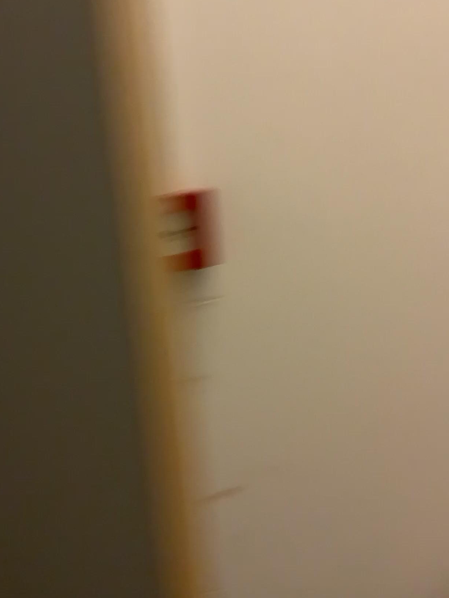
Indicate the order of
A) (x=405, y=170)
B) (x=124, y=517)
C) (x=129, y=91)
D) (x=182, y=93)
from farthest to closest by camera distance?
(x=405, y=170), (x=182, y=93), (x=124, y=517), (x=129, y=91)

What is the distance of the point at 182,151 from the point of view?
0.67m

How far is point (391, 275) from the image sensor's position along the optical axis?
732mm

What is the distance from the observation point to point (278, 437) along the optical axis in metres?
0.76

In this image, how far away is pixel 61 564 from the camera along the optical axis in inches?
10.0

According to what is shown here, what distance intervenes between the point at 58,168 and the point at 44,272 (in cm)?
4

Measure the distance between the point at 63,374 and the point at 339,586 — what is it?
0.72 meters

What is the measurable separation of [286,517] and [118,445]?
61 cm

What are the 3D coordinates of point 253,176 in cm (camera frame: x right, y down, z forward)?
(3, -15, 69)

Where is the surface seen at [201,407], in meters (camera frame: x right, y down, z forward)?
(-0.03, 0.14, 0.74)

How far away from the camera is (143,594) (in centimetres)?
25

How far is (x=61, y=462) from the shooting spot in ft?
0.80

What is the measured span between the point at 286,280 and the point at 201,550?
0.36m

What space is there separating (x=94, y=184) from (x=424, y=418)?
2.22ft

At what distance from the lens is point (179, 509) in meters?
0.24

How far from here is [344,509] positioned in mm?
791

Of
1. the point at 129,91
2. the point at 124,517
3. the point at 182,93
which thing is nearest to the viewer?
the point at 129,91

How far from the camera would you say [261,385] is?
0.74m

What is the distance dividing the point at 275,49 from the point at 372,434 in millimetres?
497

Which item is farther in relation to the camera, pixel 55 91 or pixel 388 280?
pixel 388 280

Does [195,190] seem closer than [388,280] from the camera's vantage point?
Yes

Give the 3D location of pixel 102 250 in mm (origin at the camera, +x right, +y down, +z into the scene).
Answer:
(-45, -18, 217)
